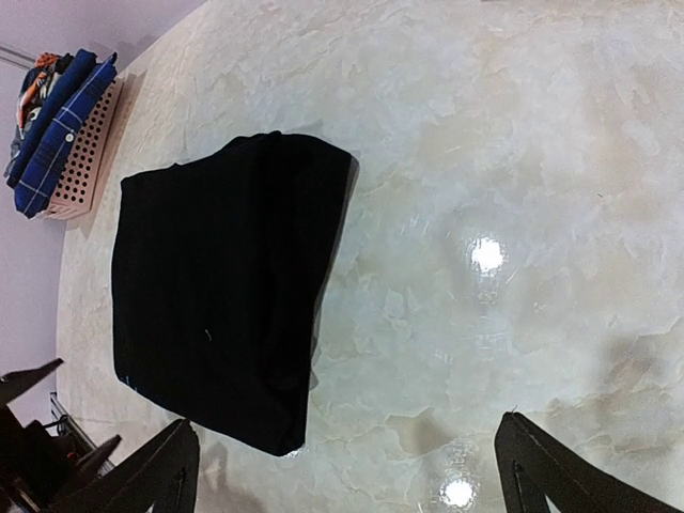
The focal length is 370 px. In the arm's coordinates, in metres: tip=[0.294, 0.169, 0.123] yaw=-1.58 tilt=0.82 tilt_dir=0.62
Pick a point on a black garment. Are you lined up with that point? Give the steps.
Black garment: at (227, 235)
Going straight down, the gripper lands at: (458, 382)
Gap right in the picture ≈ -0.130 m
Gap up in the picture ≈ 0.093 m
Picture right, in the arm's axes = (cos(yaw), sin(yaw)) = (cos(-1.58), sin(-1.58)) = (-0.009, -1.000)
Picture up, in the arm's axes = (-sin(yaw), cos(yaw)) = (1.000, -0.009)
Move = gap right · picture right + gap up · picture up = -0.130 · (-0.009, -1.000) + 0.093 · (1.000, -0.009) = (0.094, 0.129) m
Goal = tip + move = (0.294, 0.169) + (0.094, 0.129) = (0.388, 0.298) m
Distance to move = √(0.094² + 0.129²) = 0.160 m
Lined up (within 0.02 m)? 0.160 ≥ 0.02, so no
